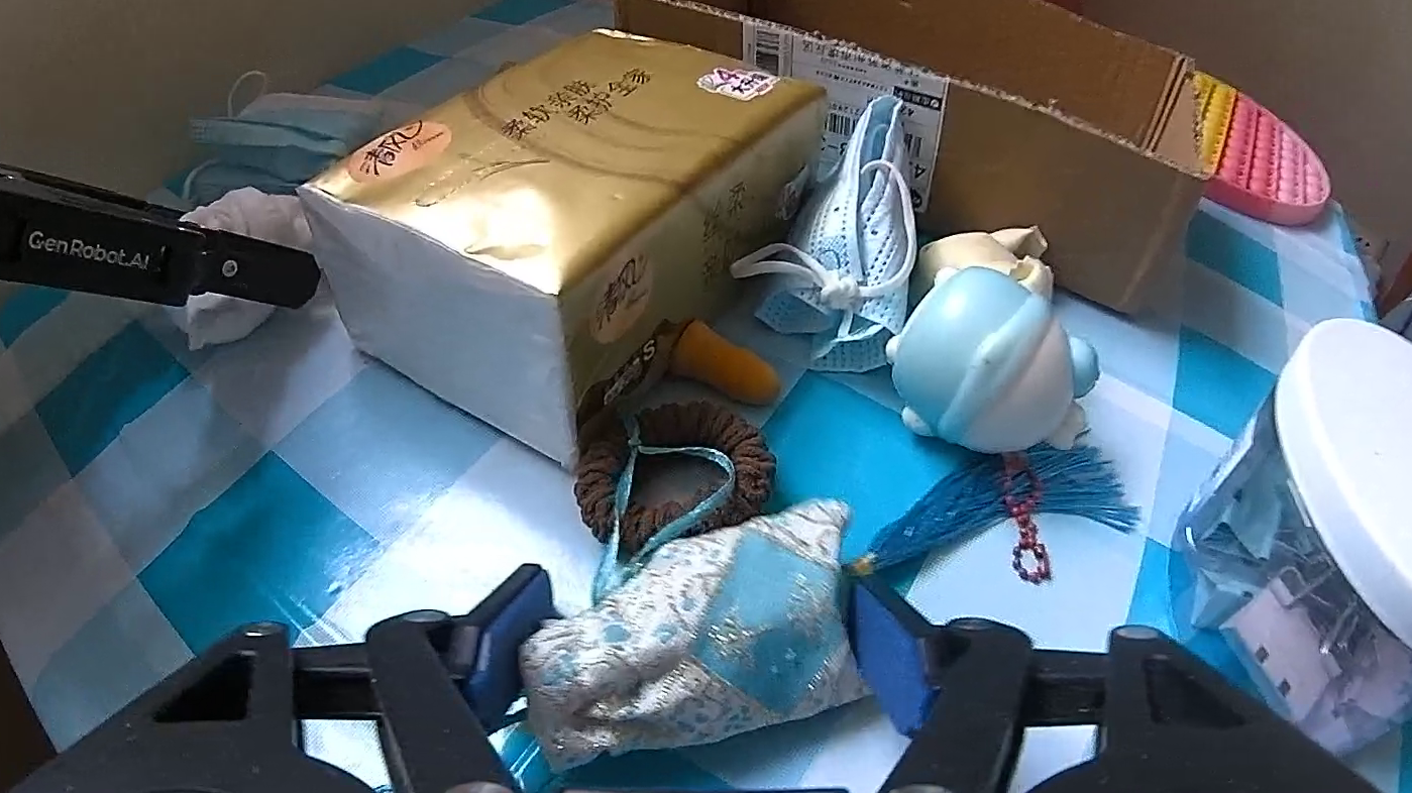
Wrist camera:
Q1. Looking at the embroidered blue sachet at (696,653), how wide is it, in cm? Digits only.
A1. 3.9

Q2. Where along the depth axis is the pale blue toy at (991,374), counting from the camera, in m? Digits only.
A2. 0.167

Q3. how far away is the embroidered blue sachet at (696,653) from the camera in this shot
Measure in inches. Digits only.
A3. 5.0

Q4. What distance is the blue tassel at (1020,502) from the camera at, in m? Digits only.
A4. 0.183

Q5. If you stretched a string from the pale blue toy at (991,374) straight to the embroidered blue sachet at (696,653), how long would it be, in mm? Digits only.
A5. 94

